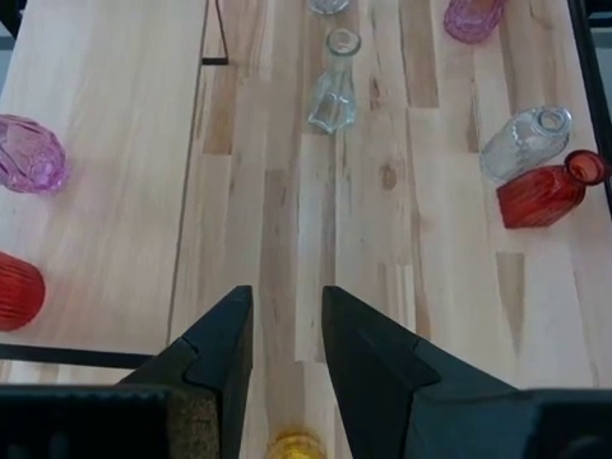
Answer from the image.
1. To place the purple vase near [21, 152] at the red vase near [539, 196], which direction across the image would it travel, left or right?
right
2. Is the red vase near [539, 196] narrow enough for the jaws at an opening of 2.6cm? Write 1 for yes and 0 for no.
0
